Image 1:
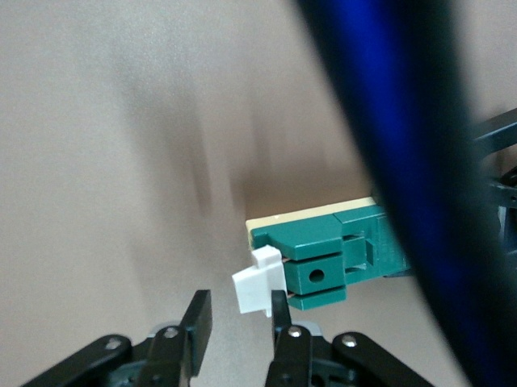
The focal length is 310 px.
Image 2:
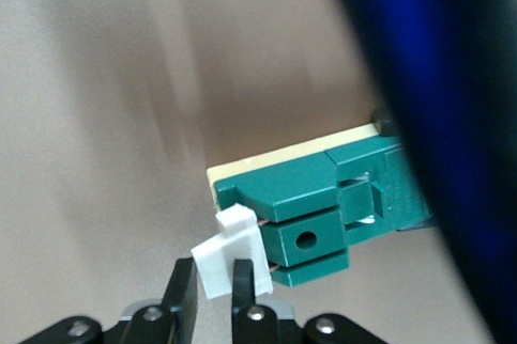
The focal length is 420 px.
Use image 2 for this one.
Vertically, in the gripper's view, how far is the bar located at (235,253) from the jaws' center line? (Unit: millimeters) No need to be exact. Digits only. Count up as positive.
+16
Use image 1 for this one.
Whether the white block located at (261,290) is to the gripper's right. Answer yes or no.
Yes
